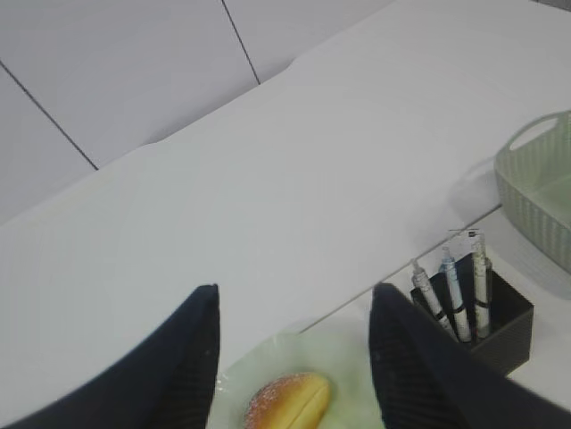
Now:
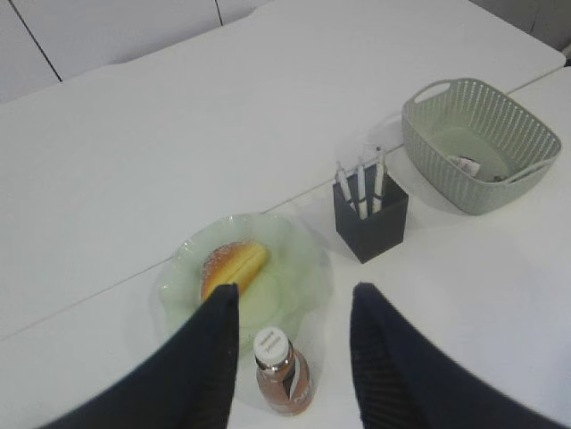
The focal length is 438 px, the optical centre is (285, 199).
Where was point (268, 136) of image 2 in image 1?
[319, 210]
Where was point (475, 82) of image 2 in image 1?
out of view
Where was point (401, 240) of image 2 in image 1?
[527, 357]
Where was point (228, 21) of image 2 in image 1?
[265, 78]
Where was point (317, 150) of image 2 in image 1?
[382, 224]
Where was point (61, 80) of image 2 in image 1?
[96, 168]
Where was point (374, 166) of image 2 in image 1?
[469, 258]
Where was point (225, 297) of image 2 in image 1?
on the gripper
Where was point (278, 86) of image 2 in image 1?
[326, 145]
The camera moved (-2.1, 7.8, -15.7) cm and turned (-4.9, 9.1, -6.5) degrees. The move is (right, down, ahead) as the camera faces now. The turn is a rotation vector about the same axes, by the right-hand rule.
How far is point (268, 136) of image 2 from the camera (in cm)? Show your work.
In image 1: (319, 210)
Lens distortion: small
Corrected for the turn = (319, 210) rotated by (4.9, -9.1, 6.5) degrees = (250, 172)
Parallax in y = 172 − 136 = 36 px
Pixels from centre = 172 − 199 = -27 px
Depth = (focal length × move down − pixels from centre × move ahead) / parallax = (438 × 7.8 − (-27) × (-15.7)) / 36 = (3416.4 − 423.9) / 36 = 2992.5 / 36 = 83.1 cm
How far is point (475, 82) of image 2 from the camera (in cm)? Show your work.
In image 1: out of view, so can't triangulate
Depth ≈ 70.5 cm
